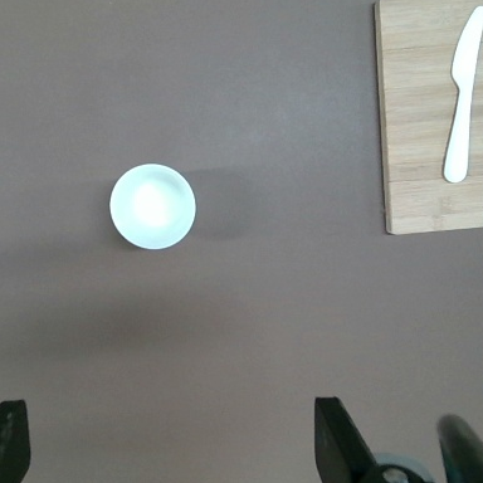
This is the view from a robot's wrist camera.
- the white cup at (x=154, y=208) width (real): 7.7 centimetres
